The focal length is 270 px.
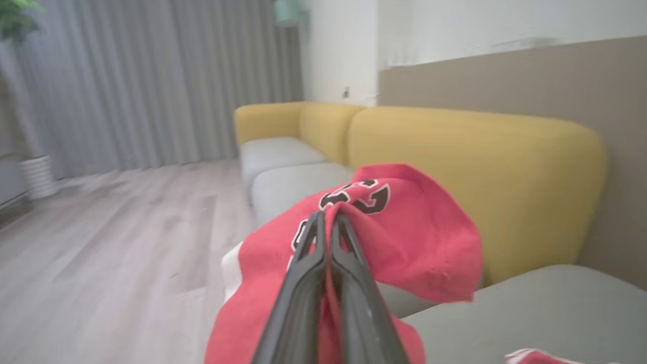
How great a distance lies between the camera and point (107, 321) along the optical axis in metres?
0.965

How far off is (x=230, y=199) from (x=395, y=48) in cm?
164.9

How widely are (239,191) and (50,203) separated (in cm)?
171.7

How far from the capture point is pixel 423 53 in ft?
5.649

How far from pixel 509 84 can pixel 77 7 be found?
13.064ft

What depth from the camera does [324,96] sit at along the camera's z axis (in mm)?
2862

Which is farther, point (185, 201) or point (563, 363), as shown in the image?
point (185, 201)

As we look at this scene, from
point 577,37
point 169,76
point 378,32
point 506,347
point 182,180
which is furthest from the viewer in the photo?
point 169,76

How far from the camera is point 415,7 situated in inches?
68.63

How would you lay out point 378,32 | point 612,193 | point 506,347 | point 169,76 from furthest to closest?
1. point 169,76
2. point 378,32
3. point 612,193
4. point 506,347

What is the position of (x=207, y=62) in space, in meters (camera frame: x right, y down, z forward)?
(-1.402, -1.445, 3.255)

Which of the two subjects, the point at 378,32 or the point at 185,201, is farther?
the point at 185,201

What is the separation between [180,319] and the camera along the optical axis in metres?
0.966

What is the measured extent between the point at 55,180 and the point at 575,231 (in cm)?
443.5

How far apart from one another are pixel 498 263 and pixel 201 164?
133.35 inches

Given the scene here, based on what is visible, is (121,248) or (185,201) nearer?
(121,248)

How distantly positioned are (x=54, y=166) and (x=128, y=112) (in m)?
1.074

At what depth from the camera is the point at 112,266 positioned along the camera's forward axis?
1.309 meters

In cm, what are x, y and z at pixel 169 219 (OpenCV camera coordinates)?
(-107.9, 26.5, 182.9)

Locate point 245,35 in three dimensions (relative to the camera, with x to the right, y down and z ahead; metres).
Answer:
(-0.951, -1.796, 3.313)

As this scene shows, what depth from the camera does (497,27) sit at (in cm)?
123.0

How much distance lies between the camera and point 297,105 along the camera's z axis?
286.2 centimetres

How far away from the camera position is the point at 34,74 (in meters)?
2.725
